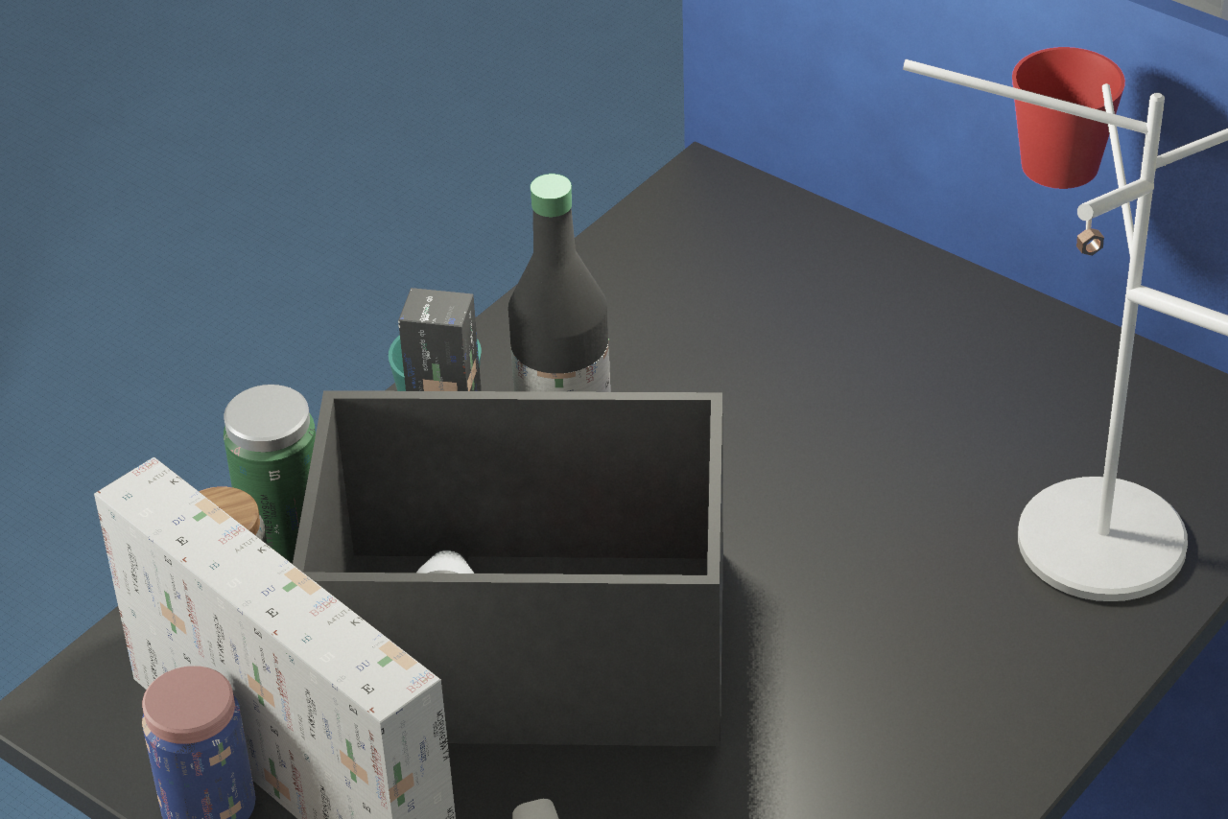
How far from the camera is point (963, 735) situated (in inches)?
79.62

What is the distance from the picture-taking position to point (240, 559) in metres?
1.902

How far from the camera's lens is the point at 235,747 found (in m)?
1.925

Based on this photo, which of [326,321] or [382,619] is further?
[326,321]

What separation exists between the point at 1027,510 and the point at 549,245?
1.455 feet

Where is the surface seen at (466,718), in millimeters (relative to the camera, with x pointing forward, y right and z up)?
(2012, -108, -226)

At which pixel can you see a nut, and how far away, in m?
(1093, 245), 1.869 m

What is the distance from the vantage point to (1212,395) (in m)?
2.291

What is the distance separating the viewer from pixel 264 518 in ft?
6.988

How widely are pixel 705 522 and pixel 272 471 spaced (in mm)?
336

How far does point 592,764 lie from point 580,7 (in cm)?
236.7

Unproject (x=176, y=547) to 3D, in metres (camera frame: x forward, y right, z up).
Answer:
(1.913, -0.304, -0.096)

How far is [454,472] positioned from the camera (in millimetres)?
2110

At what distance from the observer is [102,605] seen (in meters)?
3.290

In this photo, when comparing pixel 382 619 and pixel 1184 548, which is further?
pixel 1184 548

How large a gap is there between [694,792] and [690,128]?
79.3cm

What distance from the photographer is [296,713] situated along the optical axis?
1883 mm

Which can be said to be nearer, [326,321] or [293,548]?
[293,548]
